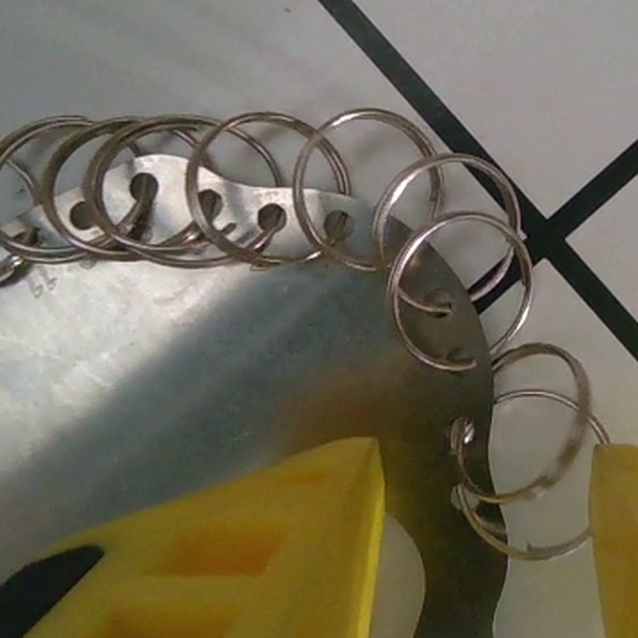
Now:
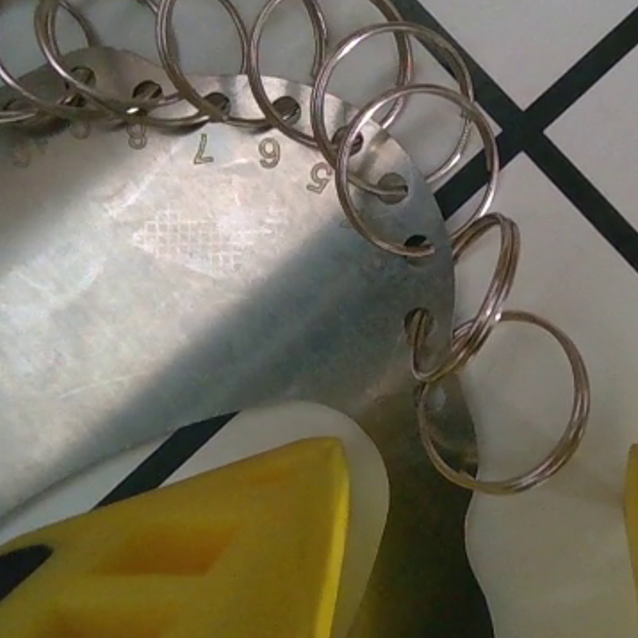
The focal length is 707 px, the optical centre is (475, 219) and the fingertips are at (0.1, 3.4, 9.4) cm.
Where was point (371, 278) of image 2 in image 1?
[415, 387]
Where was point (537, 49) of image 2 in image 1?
[561, 159]
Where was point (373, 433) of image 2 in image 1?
[412, 531]
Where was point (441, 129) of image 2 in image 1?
[481, 244]
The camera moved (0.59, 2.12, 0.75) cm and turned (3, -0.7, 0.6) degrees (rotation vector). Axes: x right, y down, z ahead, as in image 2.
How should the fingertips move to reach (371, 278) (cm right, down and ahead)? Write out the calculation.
Same point in image 1: (415, 387)
Lens distortion: small
Without the rotation = (415, 387) rotated by (-3, 0.7, -0.6) degrees = (425, 427)
Shift in y = 427 - 278 = 149 px
Pixels from centre = 427 - 219 = 208 px
Depth = (focal length * move down - pixels from centre * move ahead) / shift = (707 * 2.12 - 208 * 0.75) / 149 = (1498.84 - 156) / 149 = 1342.84 / 149 = 9.0 cm
Right of the camera = (x - centre x) * depth / focal length = (371 - 475) * 9.0 / 707 = -1.3 cm
Down from the camera = (y - centre y) * depth / focal length = (278 - 219) * 9.0 / 707 = 0.8 cm
From the fingertips = (right, down, depth) - fingertips = (-1.3, 0.8, 9.0) - (0.1, 3.4, 9.4) = (-1.4, -2.6, -0.4) cm
Would the fingertips close on that exact spot? no
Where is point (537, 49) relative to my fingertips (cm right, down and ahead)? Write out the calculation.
Same point in image 1: (561, 159)
Lens distortion: small
Without the rotation = (561, 159) rotated by (-3, 0.7, -0.6) degrees = (569, 195)
Shift in y = 195 - 49 = 146 px
Pixels from centre = 195 - 219 = -24 px
Depth = (focal length * move down - pixels from centre * move ahead) / shift = (707 * 2.12 - (-24) * 0.75) / 146 = (1498.84 - (-18)) / 146 = 1516.84 / 146 = 10.4 cm
Right of the camera = (x - centre x) * depth / focal length = (537 - 475) * 10.4 / 707 = 0.9 cm
Down from the camera = (y - centre y) * depth / focal length = (49 - 219) * 10.4 / 707 = -2.5 cm
From the fingertips = (right, down, depth) - fingertips = (0.9, -2.5, 10.4) - (0.1, 3.4, 9.4) = (0.8, -5.9, 1.0) cm
Would the fingertips close on that exact spot? no
